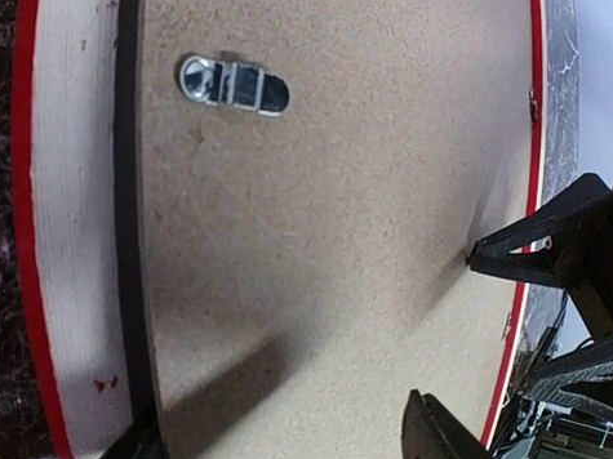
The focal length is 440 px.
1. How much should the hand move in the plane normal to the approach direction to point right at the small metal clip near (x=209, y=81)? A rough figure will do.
18 millimetres left; 70 millimetres up
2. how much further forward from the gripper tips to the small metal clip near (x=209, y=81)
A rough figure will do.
30 millimetres
